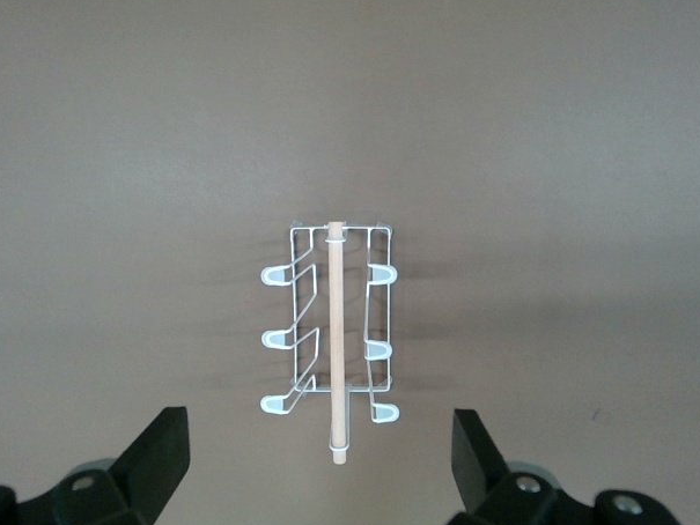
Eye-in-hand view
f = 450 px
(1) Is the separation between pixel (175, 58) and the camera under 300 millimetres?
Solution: nope
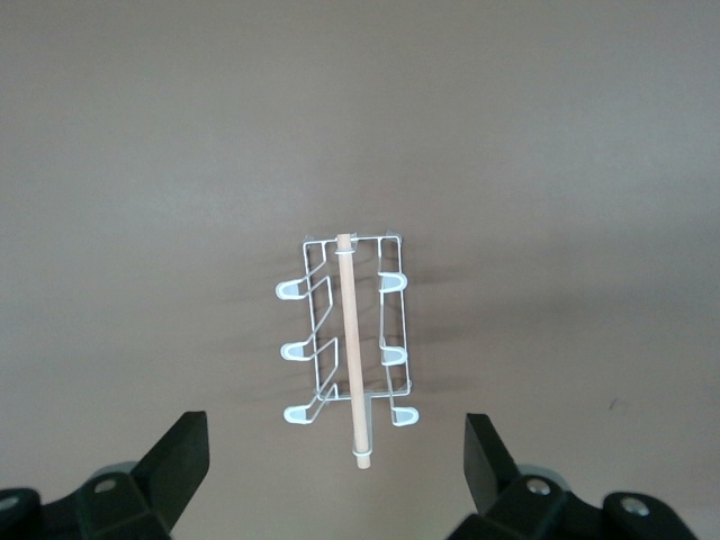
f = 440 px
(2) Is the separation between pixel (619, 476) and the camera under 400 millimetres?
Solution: nope
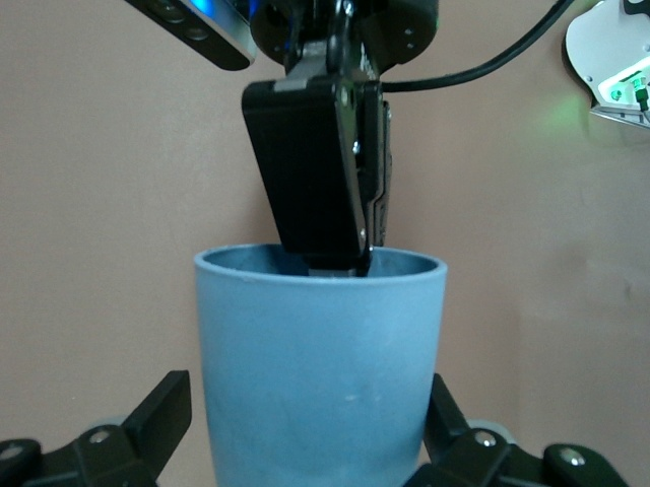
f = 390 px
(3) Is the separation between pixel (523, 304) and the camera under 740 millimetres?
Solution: yep
